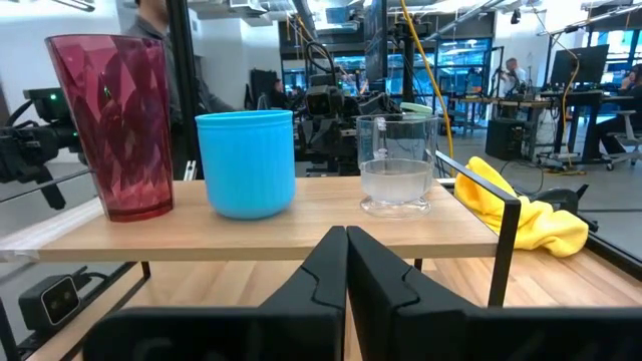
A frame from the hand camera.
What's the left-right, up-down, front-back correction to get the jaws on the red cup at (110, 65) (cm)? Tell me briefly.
Roughly 17 cm left, 5 cm up and 17 cm forward.

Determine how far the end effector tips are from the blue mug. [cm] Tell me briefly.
It's 17 cm.

